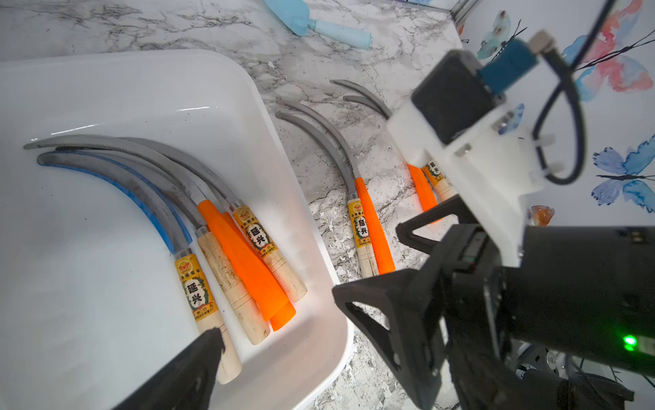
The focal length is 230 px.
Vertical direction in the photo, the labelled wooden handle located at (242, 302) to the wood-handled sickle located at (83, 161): up.
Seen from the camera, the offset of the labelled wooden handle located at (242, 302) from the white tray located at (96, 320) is 131 millimeters right, 6 millimeters up and 27 millimeters forward.
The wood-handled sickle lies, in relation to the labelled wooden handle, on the left side of it in the image.
